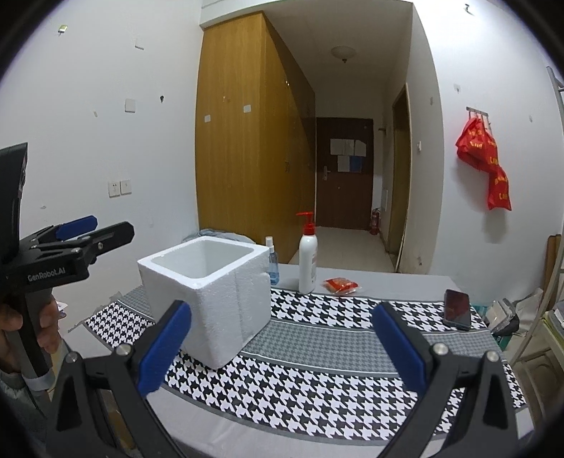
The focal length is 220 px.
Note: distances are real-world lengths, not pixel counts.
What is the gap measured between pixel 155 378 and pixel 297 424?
0.25 metres

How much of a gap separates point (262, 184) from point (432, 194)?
1273 mm

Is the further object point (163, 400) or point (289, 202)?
point (289, 202)

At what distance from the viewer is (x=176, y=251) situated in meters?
0.39

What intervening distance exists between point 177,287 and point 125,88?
141.2cm

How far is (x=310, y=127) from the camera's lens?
3249mm

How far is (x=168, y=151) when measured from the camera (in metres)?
1.38

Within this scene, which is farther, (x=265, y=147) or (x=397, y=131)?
(x=397, y=131)

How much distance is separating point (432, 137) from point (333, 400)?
1.69m

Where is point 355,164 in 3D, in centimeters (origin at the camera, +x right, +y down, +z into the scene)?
(130.1, -115.8, 366.4)

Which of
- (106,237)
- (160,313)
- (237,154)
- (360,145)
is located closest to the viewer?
(106,237)

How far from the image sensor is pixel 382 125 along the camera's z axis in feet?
10.86

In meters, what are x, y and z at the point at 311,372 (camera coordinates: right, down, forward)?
(0.047, 0.226, 0.291)

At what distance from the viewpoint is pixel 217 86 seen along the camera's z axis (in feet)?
4.82

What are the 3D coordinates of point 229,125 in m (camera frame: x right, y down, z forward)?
(-0.401, -0.808, 1.531)

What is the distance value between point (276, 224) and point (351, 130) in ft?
8.55

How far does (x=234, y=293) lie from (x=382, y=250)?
300.1 cm

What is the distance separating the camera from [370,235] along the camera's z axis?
3.58 m

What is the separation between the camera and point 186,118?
149.2 cm

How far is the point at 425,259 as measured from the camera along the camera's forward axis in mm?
1350

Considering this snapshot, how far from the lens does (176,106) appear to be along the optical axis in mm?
1355

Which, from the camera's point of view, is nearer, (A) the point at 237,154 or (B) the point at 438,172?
(B) the point at 438,172

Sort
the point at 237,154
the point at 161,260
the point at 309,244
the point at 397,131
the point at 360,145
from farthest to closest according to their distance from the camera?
the point at 360,145, the point at 397,131, the point at 237,154, the point at 309,244, the point at 161,260
